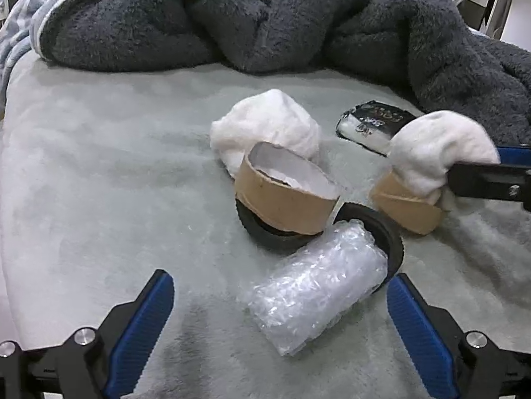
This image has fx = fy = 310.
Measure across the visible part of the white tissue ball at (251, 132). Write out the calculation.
True size ≈ 6.6 cm
Edge pixels: (210, 143), (312, 118)
Size in the image = √((312 − 210)² + (143 − 118)²) = 105 px
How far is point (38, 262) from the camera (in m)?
0.137
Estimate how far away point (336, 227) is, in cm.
14.5
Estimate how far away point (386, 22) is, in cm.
28.2
